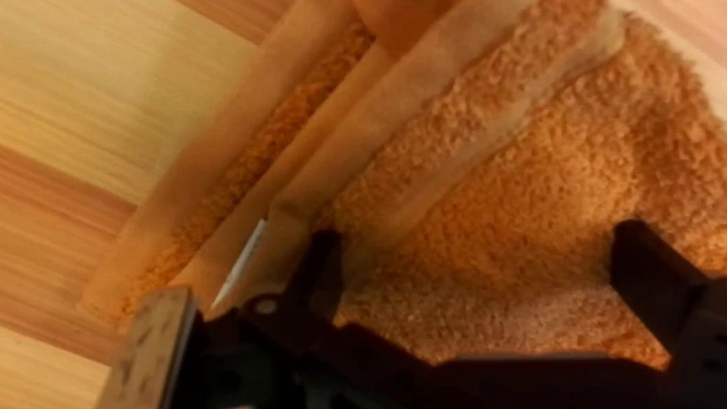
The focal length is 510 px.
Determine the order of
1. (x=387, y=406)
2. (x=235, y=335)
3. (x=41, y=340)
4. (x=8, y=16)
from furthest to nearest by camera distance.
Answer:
(x=41, y=340)
(x=8, y=16)
(x=235, y=335)
(x=387, y=406)

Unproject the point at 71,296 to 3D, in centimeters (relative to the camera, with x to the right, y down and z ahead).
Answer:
(-9.0, 2.8, 16.3)

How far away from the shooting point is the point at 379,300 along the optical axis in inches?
6.36

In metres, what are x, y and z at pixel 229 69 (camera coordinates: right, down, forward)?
(-0.036, -0.037, 0.139)

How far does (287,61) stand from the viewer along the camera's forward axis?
135 mm

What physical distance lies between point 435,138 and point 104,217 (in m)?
0.100

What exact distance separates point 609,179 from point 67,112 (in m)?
0.154

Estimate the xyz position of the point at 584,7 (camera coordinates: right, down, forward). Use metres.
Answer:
(0.055, -0.049, 0.122)

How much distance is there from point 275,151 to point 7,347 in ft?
0.362

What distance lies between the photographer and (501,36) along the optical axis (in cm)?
12.4

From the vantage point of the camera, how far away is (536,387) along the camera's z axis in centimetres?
8.7

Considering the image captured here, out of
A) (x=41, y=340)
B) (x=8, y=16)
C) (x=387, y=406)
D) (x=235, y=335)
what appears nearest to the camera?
(x=387, y=406)

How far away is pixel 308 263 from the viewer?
13.3cm

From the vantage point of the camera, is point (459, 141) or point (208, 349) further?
point (459, 141)

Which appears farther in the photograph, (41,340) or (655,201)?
(41,340)

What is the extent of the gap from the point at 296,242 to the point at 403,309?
0.043 meters

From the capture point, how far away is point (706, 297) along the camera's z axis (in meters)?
0.110

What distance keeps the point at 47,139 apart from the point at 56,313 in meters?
0.056

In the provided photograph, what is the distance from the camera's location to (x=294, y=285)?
122mm

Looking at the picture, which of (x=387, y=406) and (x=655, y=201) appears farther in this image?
(x=655, y=201)

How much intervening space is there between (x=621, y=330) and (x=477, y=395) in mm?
112

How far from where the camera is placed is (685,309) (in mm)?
120

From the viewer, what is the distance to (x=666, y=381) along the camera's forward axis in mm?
77
